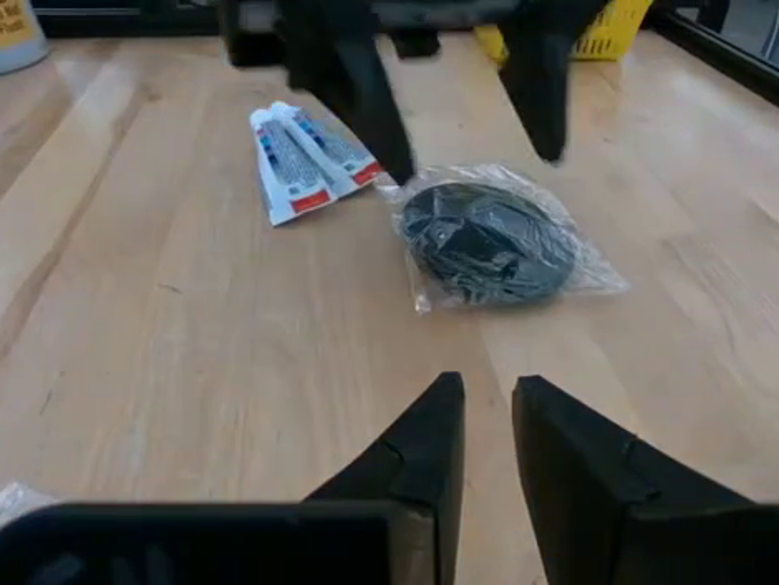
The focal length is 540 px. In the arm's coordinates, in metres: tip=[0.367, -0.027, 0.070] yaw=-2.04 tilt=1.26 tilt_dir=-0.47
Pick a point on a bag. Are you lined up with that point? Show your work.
Bag: pixel (491, 241)
Going straight down, the gripper lands at: (463, 566)
Gap right in the picture ≈ 0.018 m
Gap up in the picture ≈ 0.143 m
Picture right, in the arm's axes = (cos(yaw), sin(yaw)) = (cos(-2.04), sin(-2.04)) = (-0.452, -0.892)
Picture up, in the arm's axes = (-sin(yaw), cos(yaw)) = (0.892, -0.452)
Move = gap right · picture right + gap up · picture up = 0.018 · (-0.452, -0.892) + 0.143 · (0.892, -0.452) = (0.119, -0.081) m
New position = tip + move = (0.367, -0.027) + (0.119, -0.081) = (0.486, -0.108) m
Length of the move = √(0.119² + (-0.081)²) = 0.144 m
Lined up (within 0.02 m)? 0.144 ≥ 0.02, so no
